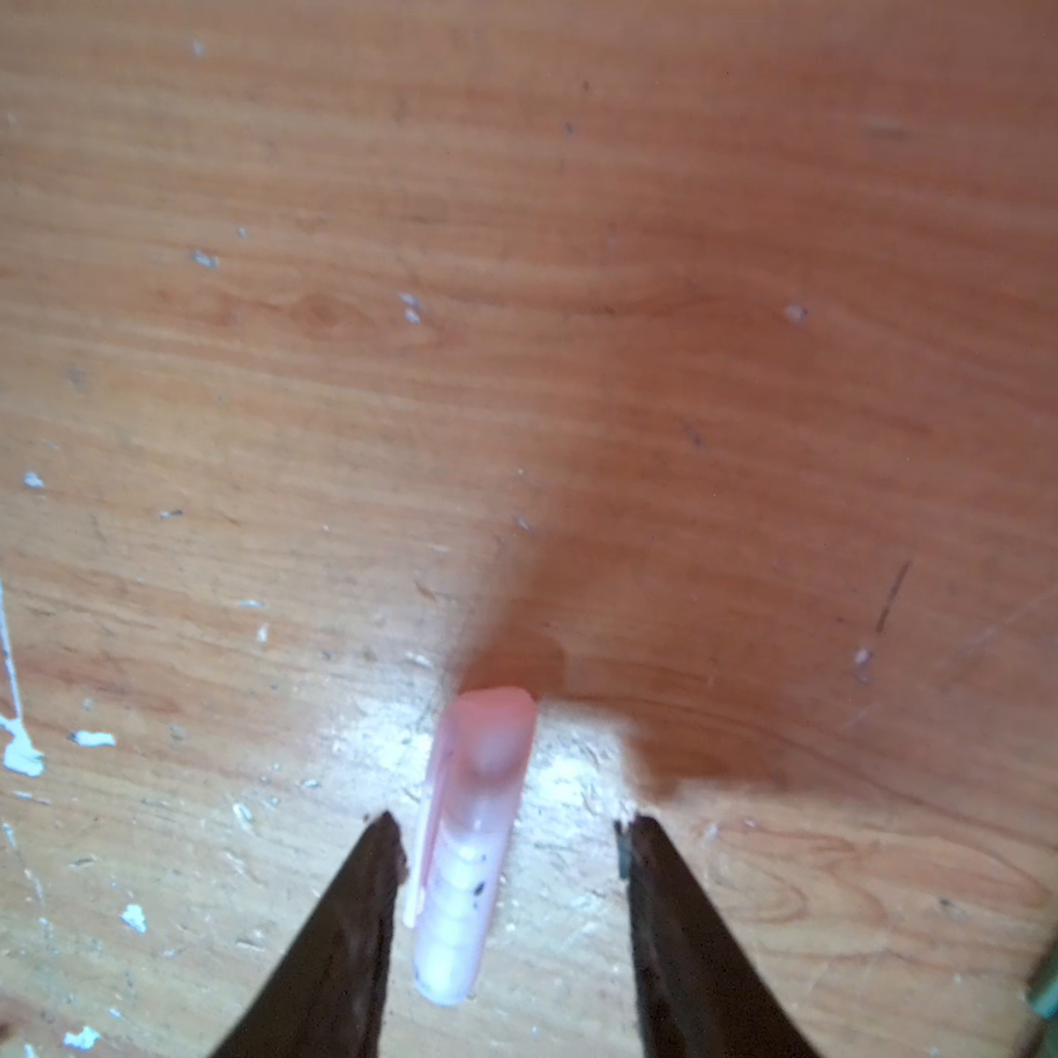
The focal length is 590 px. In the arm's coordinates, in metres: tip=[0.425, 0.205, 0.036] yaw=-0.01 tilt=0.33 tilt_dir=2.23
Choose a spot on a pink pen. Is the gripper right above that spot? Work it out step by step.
Pink pen: pixel (481, 743)
Where the gripper would land: (510, 834)
Offset right in the picture ≈ -0.005 m
Offset up in the picture ≈ 0.014 m
Picture right, in the arm's axes = (cos(yaw), sin(yaw)) = (cos(-0.01), sin(-0.01)) = (1.000, -0.010)
Picture up, in the arm's axes = (-sin(yaw), cos(yaw)) = (0.010, 1.000)
Move = offset right × picture right + offset up × picture up = -0.005 × (1.000, -0.010) + 0.014 × (0.010, 1.000) = (-0.005, 0.014) m
New position = tip + move = (0.425, 0.205) + (-0.005, 0.014) = (0.420, 0.219) m
Length of the move = √((-0.005)² + 0.014²) = 0.015 m
Lined up (within 0.02 m)? 0.015 < 0.02, so yes
